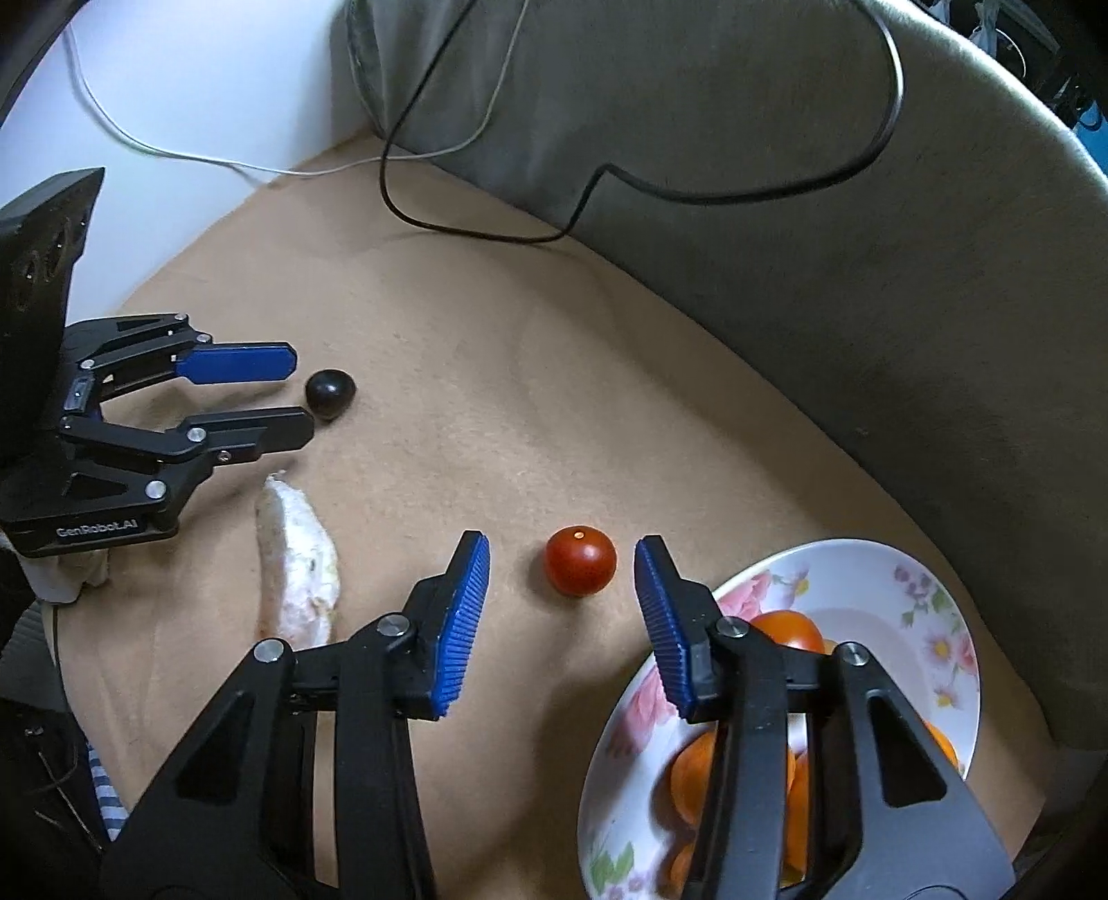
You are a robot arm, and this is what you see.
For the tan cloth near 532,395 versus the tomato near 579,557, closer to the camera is the tomato.
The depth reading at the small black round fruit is 0.16 m.
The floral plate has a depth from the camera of 0.13 m.
